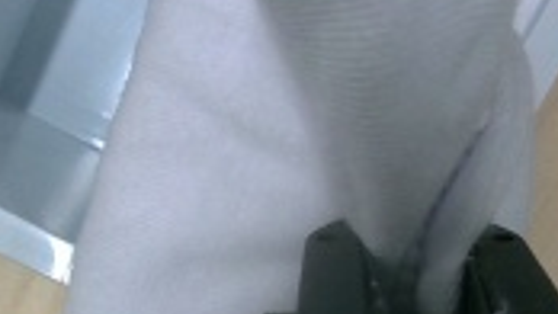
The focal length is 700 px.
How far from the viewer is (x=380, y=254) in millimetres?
103

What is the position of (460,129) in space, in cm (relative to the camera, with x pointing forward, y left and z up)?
(9.6, -2.5, 0.4)

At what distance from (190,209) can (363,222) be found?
26 mm

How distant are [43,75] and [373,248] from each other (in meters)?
0.15

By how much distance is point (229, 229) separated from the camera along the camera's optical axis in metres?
0.11

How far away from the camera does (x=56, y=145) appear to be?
205mm

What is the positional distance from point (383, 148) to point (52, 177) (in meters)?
0.11

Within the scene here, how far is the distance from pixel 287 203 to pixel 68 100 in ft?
0.44

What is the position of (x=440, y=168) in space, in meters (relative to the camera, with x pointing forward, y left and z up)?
(0.098, -0.023, -0.002)

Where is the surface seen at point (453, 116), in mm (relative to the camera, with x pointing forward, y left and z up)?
(95, -24, 5)

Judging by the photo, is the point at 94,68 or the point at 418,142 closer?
the point at 418,142

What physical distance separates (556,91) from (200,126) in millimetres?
152

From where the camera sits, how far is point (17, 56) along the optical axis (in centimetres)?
22.1

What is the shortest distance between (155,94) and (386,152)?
0.04 metres

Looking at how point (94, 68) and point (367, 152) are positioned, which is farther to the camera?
point (94, 68)

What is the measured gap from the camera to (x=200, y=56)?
10.5cm

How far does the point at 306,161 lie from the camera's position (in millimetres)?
107

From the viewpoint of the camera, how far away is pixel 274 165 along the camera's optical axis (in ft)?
0.35

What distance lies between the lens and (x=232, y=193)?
0.11m

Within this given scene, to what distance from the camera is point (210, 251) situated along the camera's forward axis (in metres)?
0.11
